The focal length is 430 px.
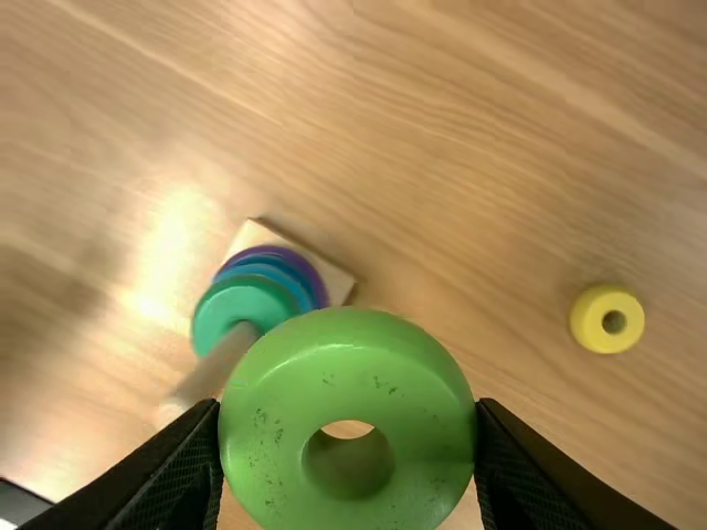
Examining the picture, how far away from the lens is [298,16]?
11.28 inches

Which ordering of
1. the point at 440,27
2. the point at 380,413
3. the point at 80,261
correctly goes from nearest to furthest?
the point at 380,413, the point at 440,27, the point at 80,261

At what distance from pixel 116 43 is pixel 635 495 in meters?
0.510

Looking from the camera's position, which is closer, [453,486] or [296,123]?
[453,486]

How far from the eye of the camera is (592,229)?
0.304 m

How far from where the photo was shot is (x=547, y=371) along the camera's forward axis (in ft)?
1.046

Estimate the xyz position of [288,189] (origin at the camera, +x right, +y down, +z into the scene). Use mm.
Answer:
(-41, -55, 303)

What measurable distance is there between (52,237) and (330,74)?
0.232 m

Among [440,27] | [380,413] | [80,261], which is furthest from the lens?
[80,261]

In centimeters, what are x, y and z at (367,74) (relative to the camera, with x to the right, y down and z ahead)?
(1.4, -13.1, 29.1)

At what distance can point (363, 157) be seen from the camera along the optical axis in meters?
0.299

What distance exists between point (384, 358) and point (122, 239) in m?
0.291

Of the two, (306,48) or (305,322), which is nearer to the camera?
(305,322)

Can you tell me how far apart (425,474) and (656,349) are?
12.59 inches

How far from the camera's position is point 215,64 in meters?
0.292

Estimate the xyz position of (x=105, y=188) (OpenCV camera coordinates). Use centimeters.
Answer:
(-17.2, -5.7, 30.4)

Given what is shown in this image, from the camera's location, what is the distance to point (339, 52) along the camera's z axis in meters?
0.289

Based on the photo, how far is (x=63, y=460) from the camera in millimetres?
333

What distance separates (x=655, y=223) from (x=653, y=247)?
17 millimetres

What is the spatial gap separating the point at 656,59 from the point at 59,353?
476mm

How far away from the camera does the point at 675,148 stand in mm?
295

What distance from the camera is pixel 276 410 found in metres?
0.078

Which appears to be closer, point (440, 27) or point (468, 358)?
point (440, 27)
